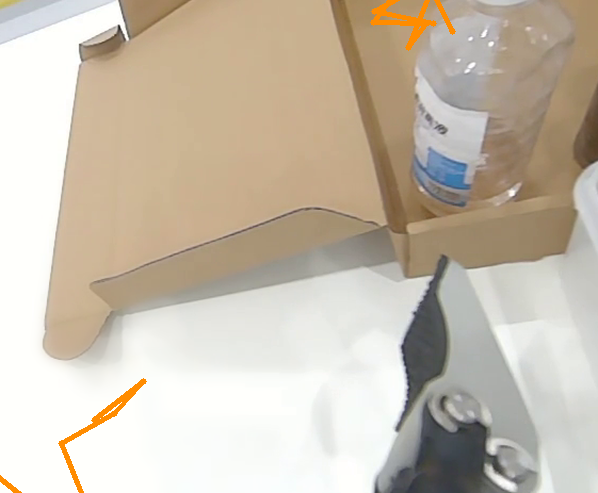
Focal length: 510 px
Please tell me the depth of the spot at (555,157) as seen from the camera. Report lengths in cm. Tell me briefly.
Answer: Depth: 37.4 centimeters.
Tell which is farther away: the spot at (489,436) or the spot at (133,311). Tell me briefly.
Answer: My answer is the spot at (133,311).
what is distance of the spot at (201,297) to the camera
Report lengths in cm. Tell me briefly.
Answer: Close to 37.6 centimeters.
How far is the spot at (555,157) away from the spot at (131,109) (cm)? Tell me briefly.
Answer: Close to 34.0 centimeters.
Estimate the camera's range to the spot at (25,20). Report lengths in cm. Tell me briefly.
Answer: It's 201.6 centimeters away.
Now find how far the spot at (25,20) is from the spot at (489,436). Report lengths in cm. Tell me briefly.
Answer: That's roughly 249.2 centimeters.
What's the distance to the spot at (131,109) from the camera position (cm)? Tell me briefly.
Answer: Looks like 45.5 centimeters.
